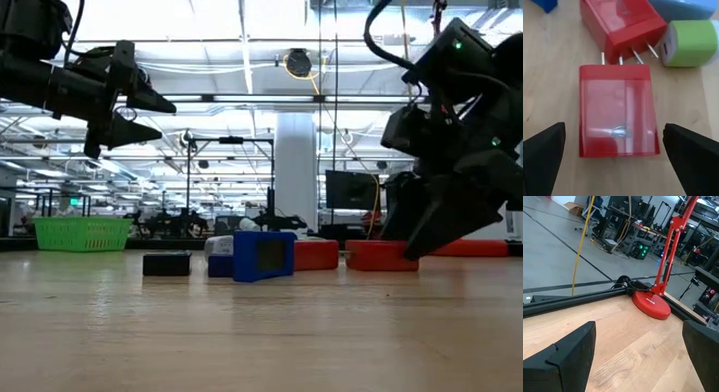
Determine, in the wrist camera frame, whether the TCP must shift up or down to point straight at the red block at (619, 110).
In the gripper's camera frame, the direction toward the red block at (619, 110) is up.
